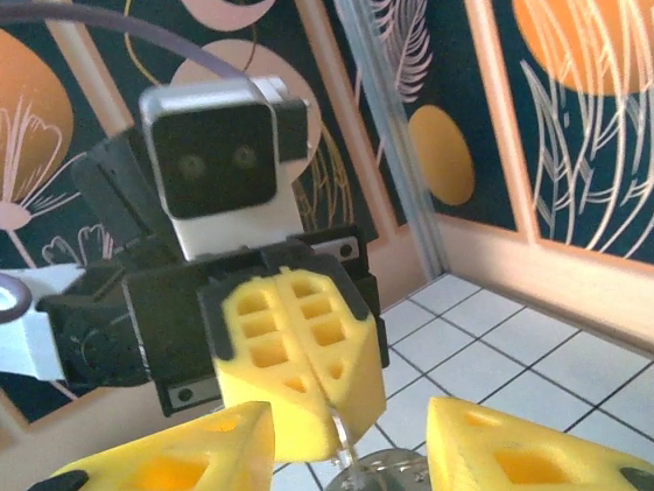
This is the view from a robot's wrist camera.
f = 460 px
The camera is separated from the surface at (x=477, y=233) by 0.780 metres.
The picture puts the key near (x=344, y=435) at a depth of 0.119 metres.
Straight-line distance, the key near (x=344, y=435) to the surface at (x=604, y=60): 0.486 metres.
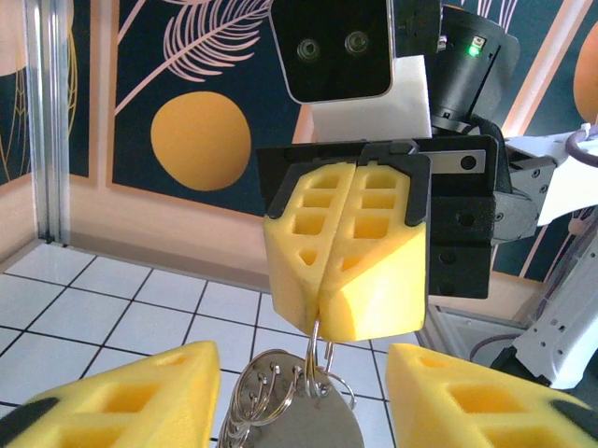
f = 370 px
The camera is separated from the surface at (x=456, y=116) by 0.207 metres.
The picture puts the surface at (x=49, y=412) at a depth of 0.061 metres.
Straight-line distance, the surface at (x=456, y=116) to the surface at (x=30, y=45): 0.642 metres.
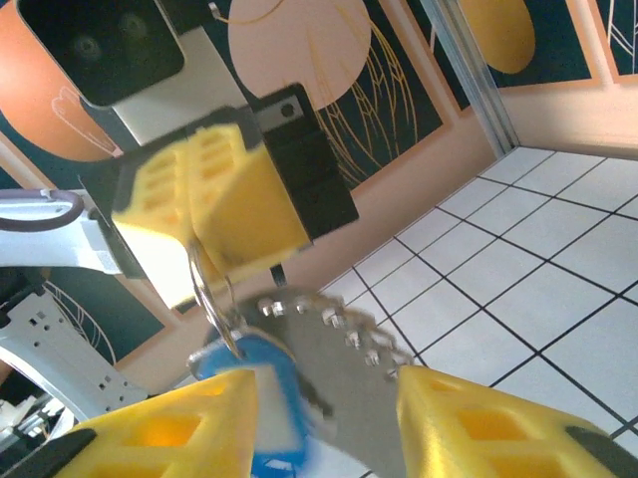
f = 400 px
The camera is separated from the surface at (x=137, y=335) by 0.800 metres.
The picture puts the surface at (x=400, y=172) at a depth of 0.798 metres.
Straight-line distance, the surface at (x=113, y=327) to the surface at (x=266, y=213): 0.802 metres.
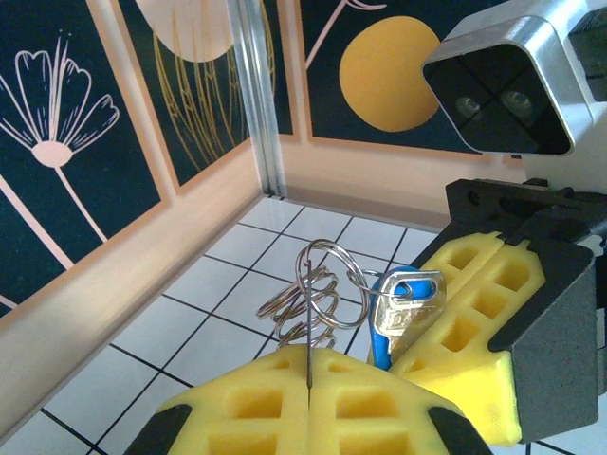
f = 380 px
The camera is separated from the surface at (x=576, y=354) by 0.106 metres.
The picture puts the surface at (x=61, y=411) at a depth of 0.436 metres.
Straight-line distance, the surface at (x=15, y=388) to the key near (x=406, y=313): 0.518 metres.
